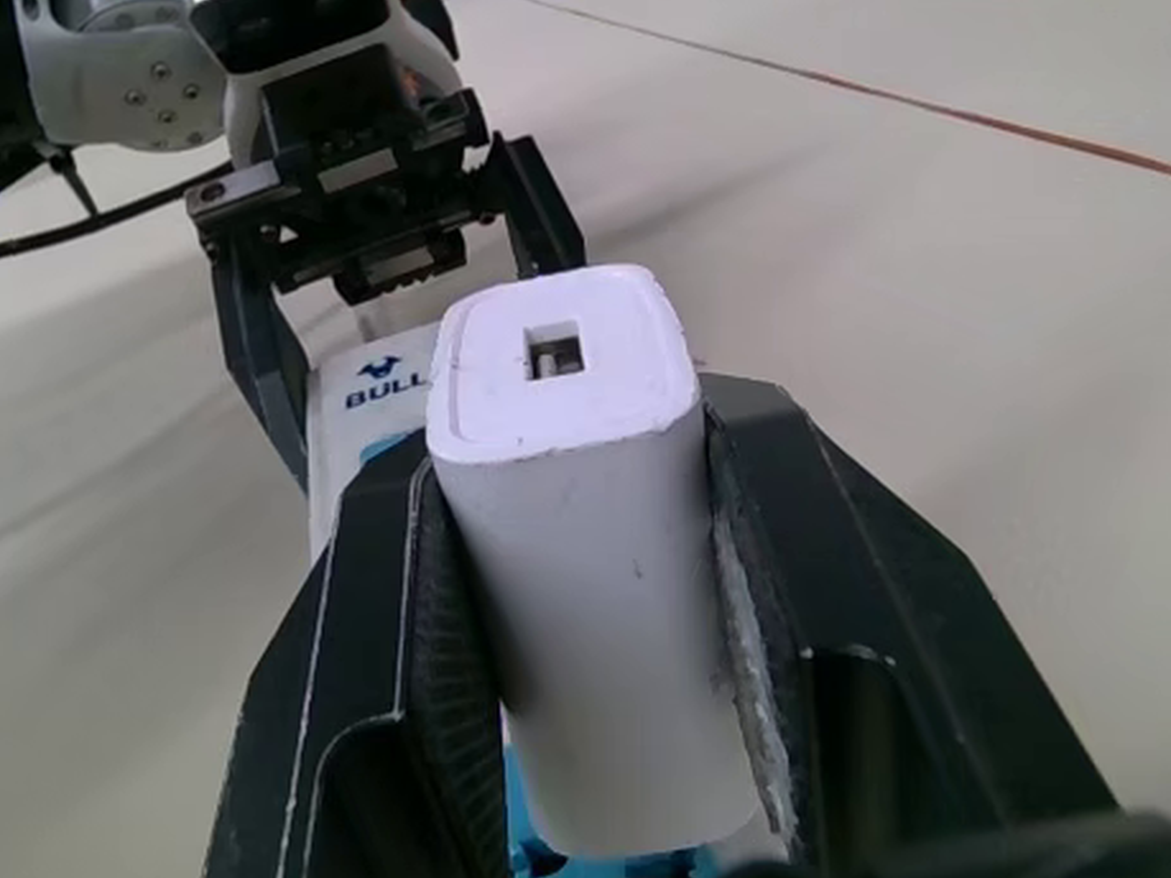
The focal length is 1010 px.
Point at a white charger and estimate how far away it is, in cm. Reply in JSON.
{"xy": [590, 550], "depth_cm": 8.0}
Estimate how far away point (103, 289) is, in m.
0.444
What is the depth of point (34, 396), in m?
0.366
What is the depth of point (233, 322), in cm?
23.3
